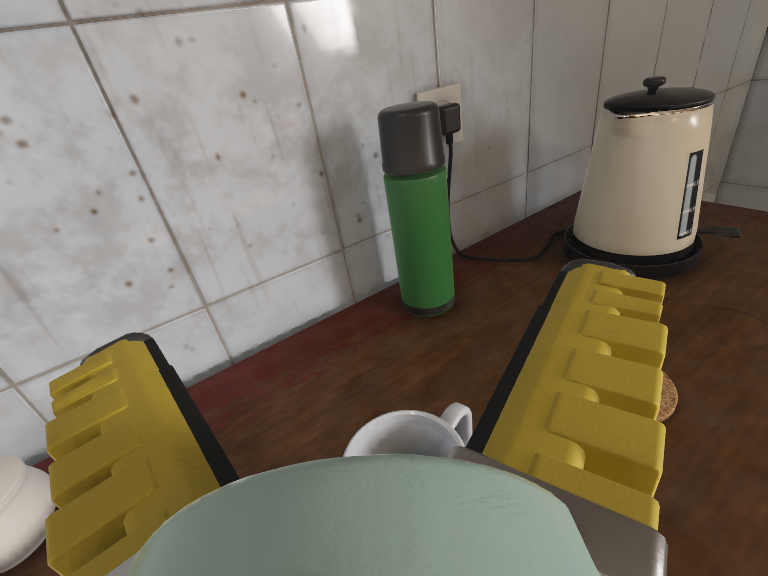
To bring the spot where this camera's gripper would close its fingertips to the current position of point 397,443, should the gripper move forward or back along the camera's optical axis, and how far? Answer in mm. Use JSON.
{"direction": "forward", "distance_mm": 171}

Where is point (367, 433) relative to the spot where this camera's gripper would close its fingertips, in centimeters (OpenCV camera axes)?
(-0.5, 8.5, 15.1)

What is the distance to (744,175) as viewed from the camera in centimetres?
123.8

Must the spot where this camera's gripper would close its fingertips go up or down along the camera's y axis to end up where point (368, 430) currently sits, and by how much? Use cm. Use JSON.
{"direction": "down", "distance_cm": 8.3}

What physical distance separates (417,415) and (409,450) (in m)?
0.041

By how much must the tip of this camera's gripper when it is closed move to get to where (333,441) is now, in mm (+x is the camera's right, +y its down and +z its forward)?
(-44, 138, 273)

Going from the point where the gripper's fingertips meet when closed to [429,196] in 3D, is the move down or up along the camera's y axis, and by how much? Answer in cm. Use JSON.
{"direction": "up", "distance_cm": 12.0}

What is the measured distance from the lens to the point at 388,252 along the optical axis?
62.9cm

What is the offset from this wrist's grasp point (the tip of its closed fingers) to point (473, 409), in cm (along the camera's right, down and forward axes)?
(9.8, 10.8, 28.0)

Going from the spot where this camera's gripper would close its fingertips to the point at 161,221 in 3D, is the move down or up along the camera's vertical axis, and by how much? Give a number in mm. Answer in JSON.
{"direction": "up", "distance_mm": 89}

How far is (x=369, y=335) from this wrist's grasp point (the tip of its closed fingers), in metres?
0.411

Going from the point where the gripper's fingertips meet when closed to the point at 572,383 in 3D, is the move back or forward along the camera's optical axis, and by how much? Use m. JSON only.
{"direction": "back", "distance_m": 0.047}

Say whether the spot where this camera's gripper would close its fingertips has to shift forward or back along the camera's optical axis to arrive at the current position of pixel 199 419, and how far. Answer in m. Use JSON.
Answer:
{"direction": "back", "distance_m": 0.038}

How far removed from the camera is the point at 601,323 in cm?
8.1

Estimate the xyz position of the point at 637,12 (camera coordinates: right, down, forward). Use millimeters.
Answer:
(486, -528, 748)

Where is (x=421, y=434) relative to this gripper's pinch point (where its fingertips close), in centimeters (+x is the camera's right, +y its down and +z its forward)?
(3.3, 9.0, 16.3)

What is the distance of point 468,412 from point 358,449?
88 mm

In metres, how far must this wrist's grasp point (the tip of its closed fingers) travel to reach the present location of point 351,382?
0.353

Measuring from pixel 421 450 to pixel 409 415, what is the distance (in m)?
0.038

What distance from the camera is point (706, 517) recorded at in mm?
285
